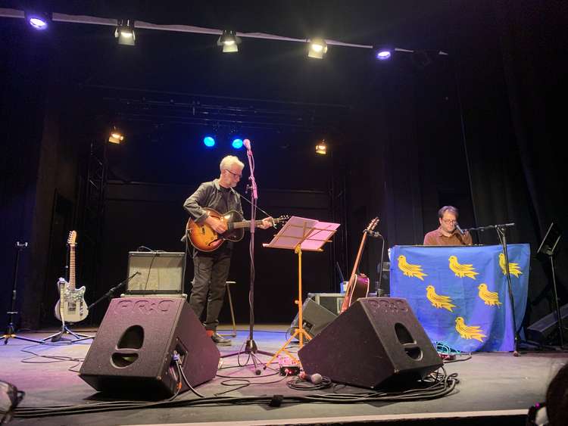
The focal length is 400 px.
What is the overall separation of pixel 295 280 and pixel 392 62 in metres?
4.89

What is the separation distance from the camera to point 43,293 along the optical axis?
21.9 feet

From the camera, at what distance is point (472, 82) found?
18.0 ft

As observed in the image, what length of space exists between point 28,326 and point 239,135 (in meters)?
5.37

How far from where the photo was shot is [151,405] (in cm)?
200

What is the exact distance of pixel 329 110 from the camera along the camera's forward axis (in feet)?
28.6

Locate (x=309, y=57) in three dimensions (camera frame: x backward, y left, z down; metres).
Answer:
(-6.79, -0.43, -2.61)

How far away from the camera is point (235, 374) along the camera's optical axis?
9.42 ft

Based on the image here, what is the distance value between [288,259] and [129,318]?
22.6 ft

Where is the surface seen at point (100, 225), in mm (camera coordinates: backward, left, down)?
(-8297, 3775, 249)

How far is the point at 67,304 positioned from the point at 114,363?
3.70 m

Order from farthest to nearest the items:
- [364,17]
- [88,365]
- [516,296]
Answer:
[364,17] > [516,296] > [88,365]

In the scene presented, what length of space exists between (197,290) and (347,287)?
156 cm

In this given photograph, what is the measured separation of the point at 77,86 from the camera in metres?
7.52

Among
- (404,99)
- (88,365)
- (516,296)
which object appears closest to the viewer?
(88,365)

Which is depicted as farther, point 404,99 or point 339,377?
point 404,99

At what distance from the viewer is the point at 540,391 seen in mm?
2270

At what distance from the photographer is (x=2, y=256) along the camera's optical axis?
5910mm

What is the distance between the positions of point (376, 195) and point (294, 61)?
275 centimetres

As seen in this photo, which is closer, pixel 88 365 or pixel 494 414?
pixel 494 414

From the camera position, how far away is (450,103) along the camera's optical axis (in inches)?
285

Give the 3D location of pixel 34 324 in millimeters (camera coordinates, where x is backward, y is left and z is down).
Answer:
(-6238, 3857, 1721)

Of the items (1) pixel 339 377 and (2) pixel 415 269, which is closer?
(1) pixel 339 377
